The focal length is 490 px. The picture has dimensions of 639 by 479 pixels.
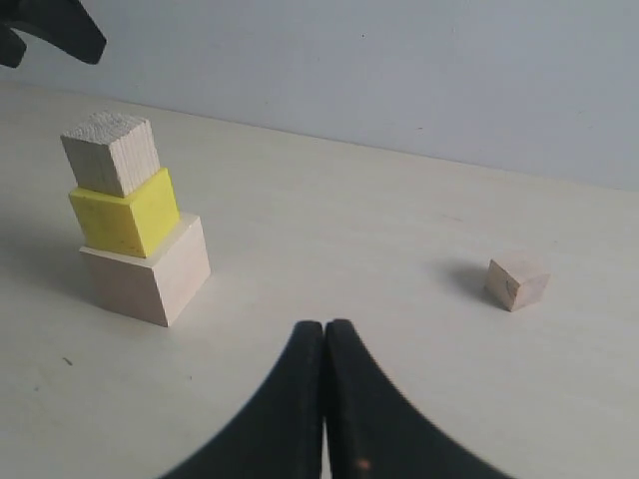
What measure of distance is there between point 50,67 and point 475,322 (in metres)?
0.891

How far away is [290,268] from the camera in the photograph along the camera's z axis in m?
0.544

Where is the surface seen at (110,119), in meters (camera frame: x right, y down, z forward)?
(-0.172, -0.085, 0.411)

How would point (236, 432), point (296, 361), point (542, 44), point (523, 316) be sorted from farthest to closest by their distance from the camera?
point (542, 44), point (523, 316), point (296, 361), point (236, 432)

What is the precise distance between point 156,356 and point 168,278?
0.071 meters

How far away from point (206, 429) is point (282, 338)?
0.347ft

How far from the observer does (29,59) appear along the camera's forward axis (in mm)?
948

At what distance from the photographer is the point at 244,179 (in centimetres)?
69.5

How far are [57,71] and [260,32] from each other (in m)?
0.457

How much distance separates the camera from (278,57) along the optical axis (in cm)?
73.7

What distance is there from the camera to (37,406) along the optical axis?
0.415 metres

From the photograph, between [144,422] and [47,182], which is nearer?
[144,422]

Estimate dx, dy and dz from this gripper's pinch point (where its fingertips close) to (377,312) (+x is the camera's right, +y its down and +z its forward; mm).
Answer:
(59, 58, 372)

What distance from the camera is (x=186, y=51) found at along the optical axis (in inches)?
31.34

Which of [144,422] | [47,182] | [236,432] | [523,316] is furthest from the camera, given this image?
[47,182]

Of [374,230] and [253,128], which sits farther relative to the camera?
[253,128]

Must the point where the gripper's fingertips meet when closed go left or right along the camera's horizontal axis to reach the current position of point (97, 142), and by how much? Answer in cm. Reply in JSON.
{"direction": "left", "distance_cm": 17.2}

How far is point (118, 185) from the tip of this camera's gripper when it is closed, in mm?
334

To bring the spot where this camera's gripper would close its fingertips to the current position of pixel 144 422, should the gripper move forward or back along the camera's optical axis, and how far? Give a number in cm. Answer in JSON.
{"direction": "forward", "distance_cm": 28.2}

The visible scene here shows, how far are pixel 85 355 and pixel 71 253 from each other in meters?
0.160

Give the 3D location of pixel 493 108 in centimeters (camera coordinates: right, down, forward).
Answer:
(23.3, -15.0, 65.6)

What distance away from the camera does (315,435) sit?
0.074m

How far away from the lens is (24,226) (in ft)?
2.016

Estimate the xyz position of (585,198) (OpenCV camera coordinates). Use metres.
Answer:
(0.348, -0.030, 0.645)

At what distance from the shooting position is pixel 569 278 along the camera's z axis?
1.729 feet

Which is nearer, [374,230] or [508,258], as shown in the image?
[508,258]
